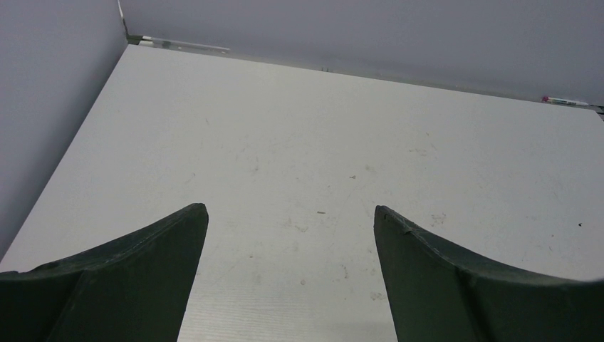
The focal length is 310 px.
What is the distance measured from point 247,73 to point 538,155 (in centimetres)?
62.2

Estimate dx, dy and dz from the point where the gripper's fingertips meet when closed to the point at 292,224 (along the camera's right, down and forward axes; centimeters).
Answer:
(-0.6, 5.5, 30.2)

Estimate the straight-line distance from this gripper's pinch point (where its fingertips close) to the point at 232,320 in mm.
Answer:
276

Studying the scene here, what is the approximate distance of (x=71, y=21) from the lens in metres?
0.475

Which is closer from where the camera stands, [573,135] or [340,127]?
[340,127]

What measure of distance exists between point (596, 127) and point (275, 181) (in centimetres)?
78.2

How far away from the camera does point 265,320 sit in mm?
370

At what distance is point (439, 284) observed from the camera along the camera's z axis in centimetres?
7.8

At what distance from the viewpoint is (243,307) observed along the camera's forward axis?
1.228 ft

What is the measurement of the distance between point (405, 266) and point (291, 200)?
1.226ft

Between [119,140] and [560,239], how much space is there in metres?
0.745

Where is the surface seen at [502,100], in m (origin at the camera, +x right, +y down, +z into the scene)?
(0.481, -0.176, 0.725)

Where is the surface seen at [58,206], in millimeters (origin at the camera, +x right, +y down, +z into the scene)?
(-326, 43, 412)

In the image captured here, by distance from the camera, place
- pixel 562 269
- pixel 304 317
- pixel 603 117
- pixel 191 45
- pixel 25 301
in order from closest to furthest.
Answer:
1. pixel 25 301
2. pixel 304 317
3. pixel 562 269
4. pixel 191 45
5. pixel 603 117

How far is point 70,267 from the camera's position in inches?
2.78

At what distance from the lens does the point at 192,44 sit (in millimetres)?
678

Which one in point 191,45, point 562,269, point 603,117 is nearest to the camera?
point 562,269

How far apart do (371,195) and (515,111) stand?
18.50 inches

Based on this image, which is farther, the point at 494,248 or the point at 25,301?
the point at 494,248

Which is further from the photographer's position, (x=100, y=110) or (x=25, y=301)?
(x=100, y=110)

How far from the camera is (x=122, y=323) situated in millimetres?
80

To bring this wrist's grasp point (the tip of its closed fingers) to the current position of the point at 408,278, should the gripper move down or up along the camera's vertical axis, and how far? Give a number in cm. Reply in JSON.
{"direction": "down", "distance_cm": 1.7}

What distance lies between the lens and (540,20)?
626 mm

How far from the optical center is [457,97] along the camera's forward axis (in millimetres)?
702

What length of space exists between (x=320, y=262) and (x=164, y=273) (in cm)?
34.0

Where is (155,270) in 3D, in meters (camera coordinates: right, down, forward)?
(-0.046, 0.030, 0.097)

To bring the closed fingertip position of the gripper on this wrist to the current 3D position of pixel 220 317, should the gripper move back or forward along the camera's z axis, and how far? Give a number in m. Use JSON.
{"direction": "forward", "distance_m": 0.215}
